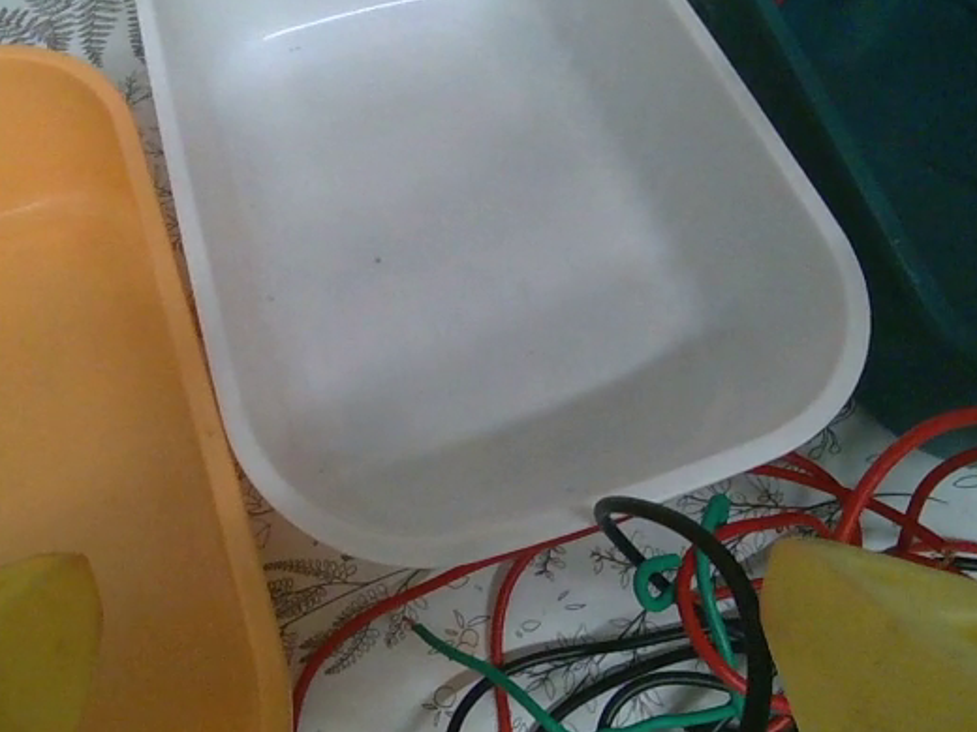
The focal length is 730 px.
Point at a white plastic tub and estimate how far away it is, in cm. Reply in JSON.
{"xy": [517, 269], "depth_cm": 25.6}
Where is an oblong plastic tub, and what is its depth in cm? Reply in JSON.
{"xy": [14, 408], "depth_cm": 23.5}
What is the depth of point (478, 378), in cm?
23.9
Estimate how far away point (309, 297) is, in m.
0.252
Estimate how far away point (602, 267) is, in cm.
25.6
